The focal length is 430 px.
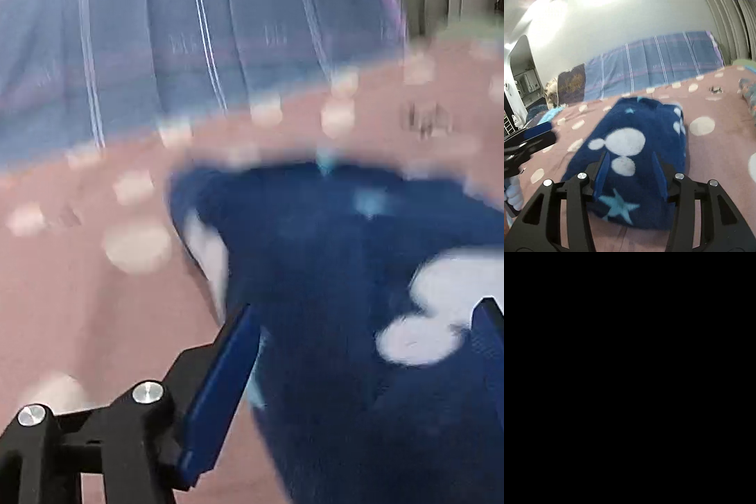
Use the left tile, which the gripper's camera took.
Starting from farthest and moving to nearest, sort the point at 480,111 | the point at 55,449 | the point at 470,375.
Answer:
the point at 480,111 → the point at 470,375 → the point at 55,449

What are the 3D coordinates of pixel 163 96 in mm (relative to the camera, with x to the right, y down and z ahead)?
(-225, -355, 953)

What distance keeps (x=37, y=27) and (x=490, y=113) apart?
1050mm

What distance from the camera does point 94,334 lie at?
1.055 feet

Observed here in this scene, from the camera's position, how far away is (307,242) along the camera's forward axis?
0.773 ft

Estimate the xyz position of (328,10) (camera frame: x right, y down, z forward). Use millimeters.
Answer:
(193, -697, 1081)

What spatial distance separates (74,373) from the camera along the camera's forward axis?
0.291 m

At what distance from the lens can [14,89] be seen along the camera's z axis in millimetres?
857

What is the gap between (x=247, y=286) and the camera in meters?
0.238

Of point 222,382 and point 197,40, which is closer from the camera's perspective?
point 222,382

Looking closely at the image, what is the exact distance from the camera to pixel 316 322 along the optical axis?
19.7 centimetres

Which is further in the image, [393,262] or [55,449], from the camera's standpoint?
[393,262]

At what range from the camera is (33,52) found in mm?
867

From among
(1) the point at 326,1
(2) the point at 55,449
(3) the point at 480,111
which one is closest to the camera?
(2) the point at 55,449

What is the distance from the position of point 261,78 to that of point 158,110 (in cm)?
27.9

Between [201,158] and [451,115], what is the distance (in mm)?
455

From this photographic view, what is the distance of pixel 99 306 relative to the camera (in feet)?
1.143

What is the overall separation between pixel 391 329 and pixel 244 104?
91.8cm

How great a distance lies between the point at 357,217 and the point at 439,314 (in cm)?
8.2

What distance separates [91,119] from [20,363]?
29.04 inches

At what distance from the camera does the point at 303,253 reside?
9.11 inches

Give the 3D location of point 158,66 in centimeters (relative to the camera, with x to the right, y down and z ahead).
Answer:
(-24.5, -43.1, 95.1)

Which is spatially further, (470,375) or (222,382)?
(470,375)
